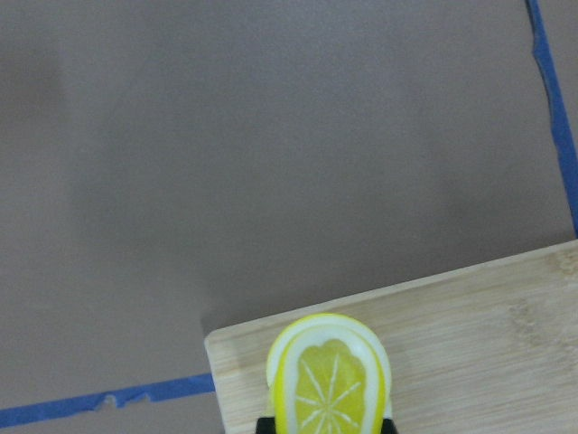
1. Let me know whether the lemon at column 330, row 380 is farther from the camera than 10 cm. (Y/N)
Y
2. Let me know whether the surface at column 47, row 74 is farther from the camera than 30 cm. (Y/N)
N
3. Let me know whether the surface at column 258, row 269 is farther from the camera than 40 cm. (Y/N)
N
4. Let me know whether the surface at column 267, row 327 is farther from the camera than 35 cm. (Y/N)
N
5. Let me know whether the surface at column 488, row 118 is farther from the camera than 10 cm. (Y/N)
Y
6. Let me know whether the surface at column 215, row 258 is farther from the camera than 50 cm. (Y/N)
N
